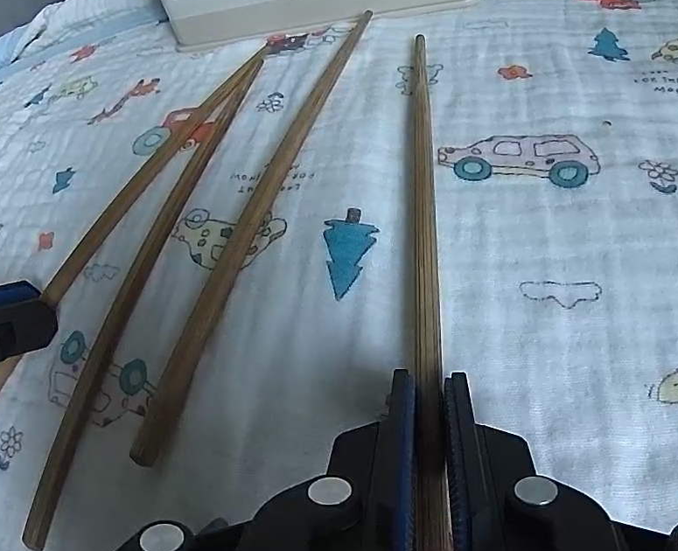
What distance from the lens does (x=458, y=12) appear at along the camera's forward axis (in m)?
0.25

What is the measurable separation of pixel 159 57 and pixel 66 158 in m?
0.10

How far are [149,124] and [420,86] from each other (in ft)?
0.46

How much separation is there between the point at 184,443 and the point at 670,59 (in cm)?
23.7

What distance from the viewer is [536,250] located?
0.15 metres

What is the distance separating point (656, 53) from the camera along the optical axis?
7.57 inches

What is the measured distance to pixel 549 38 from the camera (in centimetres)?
21.8

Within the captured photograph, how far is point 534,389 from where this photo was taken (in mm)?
123

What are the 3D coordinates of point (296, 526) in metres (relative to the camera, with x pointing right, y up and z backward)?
(-0.007, -0.035, -0.070)

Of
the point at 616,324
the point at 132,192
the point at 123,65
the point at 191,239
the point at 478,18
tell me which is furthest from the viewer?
the point at 123,65

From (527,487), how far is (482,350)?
6.2cm

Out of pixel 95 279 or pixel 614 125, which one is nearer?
pixel 614 125

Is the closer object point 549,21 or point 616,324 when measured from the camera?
point 616,324

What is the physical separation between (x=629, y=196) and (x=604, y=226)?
1.6cm

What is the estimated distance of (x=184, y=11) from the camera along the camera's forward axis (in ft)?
0.94

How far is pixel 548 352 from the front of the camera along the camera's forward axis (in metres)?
0.13

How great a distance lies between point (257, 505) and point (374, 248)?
8.2cm

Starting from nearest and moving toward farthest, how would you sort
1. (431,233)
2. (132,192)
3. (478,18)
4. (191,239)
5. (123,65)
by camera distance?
(431,233) < (191,239) < (132,192) < (478,18) < (123,65)

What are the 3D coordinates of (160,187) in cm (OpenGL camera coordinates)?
(-7.7, 3.6, -21.8)

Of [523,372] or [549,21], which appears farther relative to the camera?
[549,21]

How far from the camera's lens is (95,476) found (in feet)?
0.46

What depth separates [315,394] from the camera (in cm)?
13.8

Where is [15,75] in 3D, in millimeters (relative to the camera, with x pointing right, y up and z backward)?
(-307, 176, -409)
